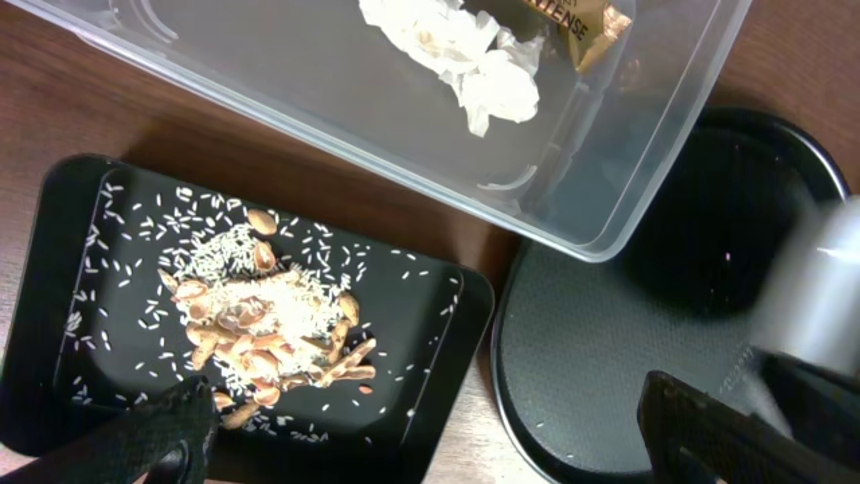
### what move, relative to the hand itself, reaches the brown-and-gold wrapper at <593, 22>
Right 4.1 inches, then up 3.0 inches, then forward 9.6 inches.

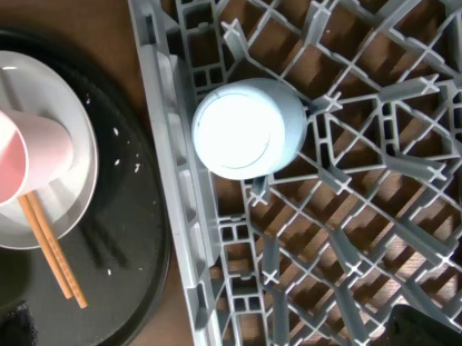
### what move, relative to the hand itself, reaches the pale round plate at <26, 88>
Left 6.8 inches, then up 0.7 inches, then forward 10.9 inches.

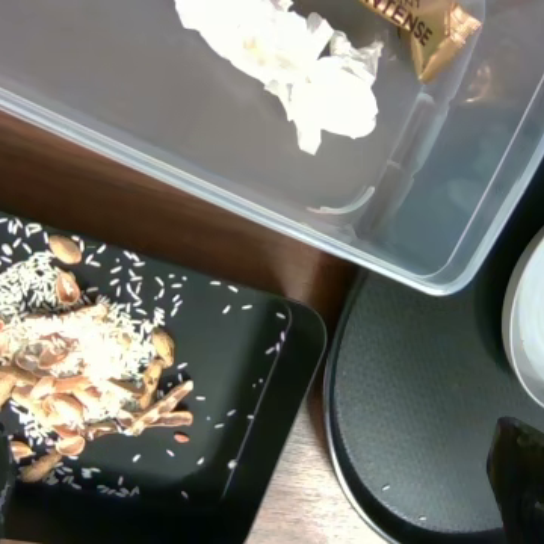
### what move, relative to the hand itself, reaches the brown-and-gold wrapper at <437, 24>
Right 4.1 inches, then up 3.0 inches, then forward 9.6 inches.

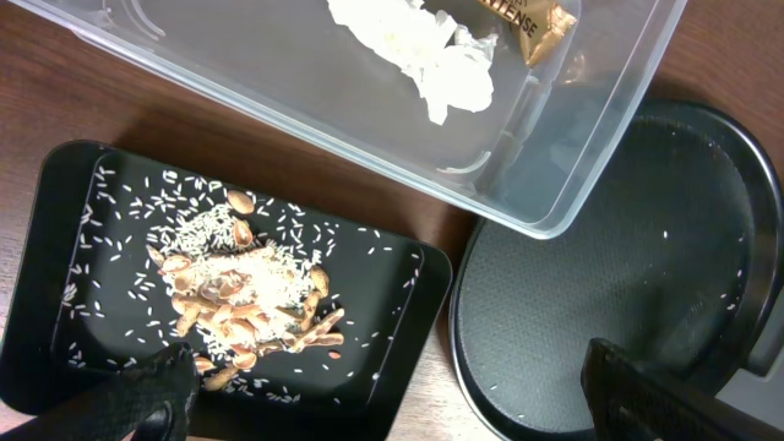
### what move, relative to the hand itself, reaches the brown-and-gold wrapper at <540, 18>
Right 4.1 inches, then up 3.1 inches, then forward 9.6 inches.

